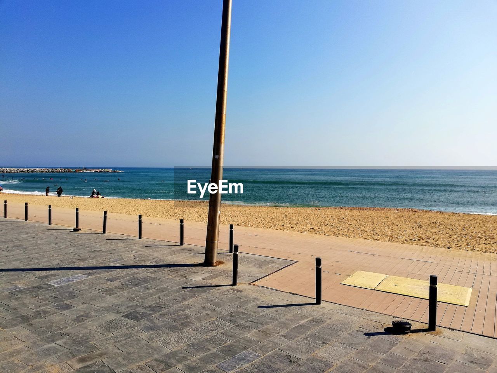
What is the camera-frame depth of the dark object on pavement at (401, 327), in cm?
542.2
